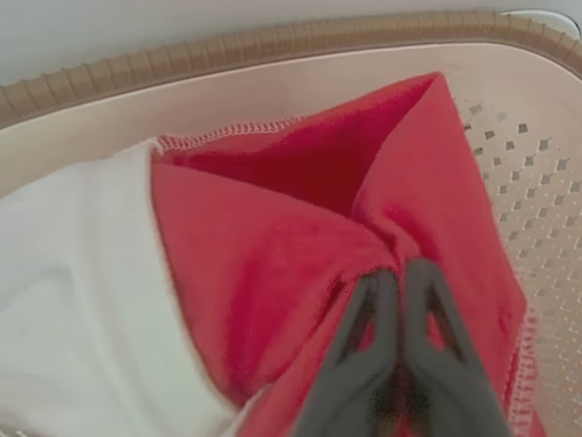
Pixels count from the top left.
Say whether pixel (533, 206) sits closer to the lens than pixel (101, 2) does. No.
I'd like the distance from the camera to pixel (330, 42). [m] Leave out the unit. 0.203
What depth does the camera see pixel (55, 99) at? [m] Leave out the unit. 0.205
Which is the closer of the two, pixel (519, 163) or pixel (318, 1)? pixel (318, 1)
